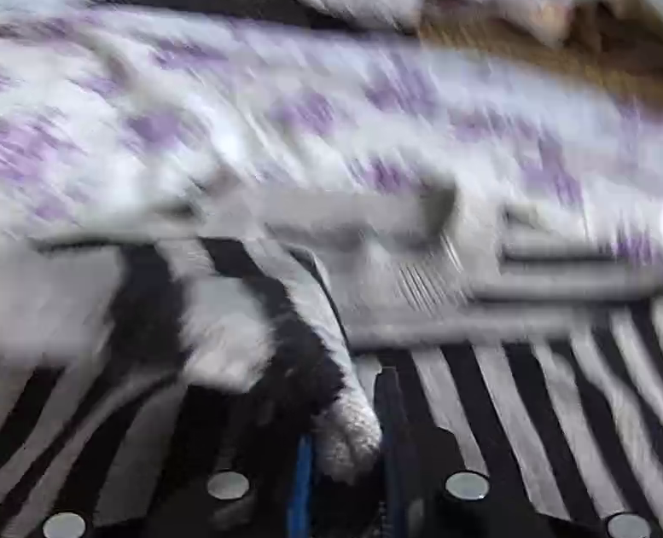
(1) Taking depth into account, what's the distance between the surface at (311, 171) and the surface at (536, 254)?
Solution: 135 millimetres
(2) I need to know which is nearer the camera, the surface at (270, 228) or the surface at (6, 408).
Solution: the surface at (6, 408)
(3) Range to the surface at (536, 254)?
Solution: 275 millimetres
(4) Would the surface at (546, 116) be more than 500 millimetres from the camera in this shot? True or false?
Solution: false
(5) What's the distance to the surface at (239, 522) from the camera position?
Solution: 67 millimetres
